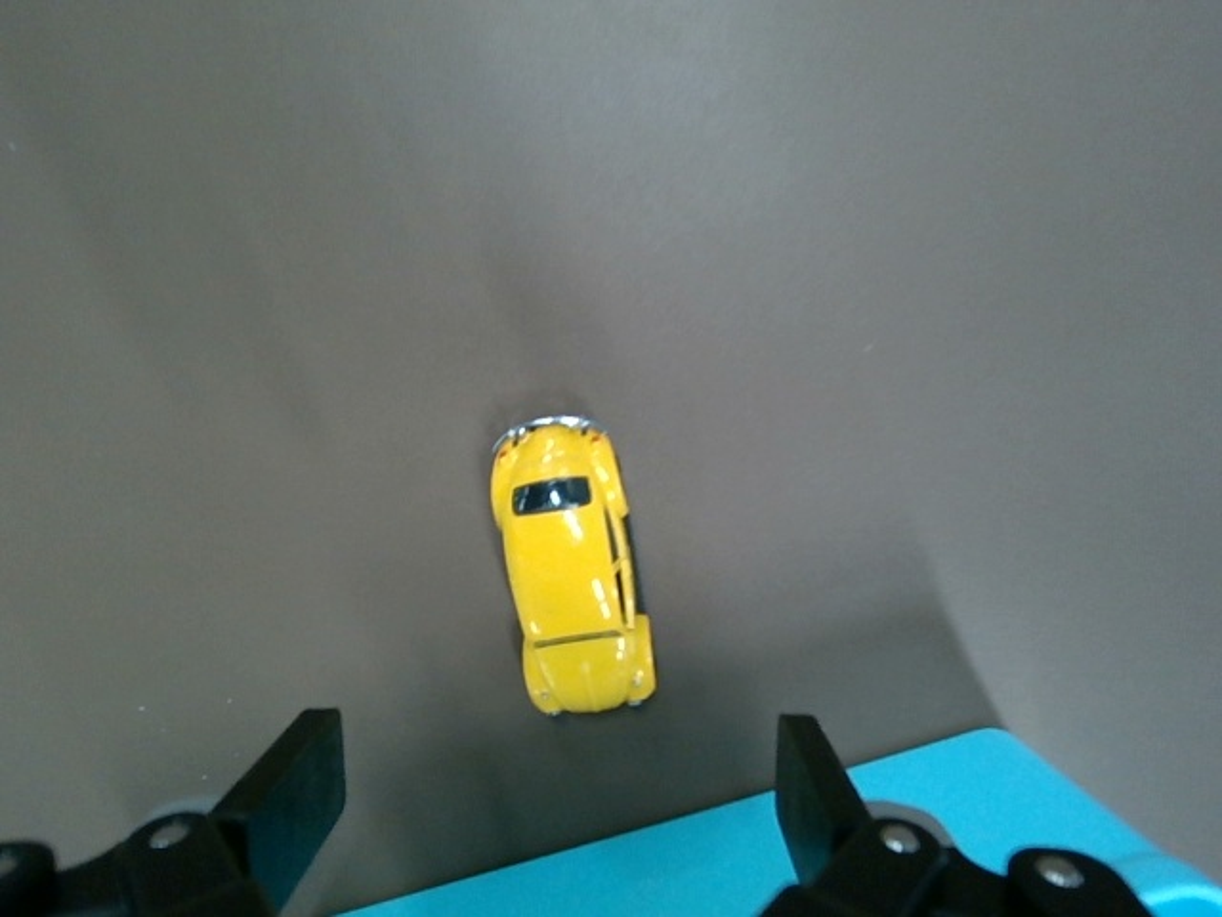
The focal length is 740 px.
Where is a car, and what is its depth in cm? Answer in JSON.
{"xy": [558, 486], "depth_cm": 24.7}
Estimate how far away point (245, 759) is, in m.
0.291
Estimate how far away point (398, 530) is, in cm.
27.8
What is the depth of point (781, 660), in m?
0.282
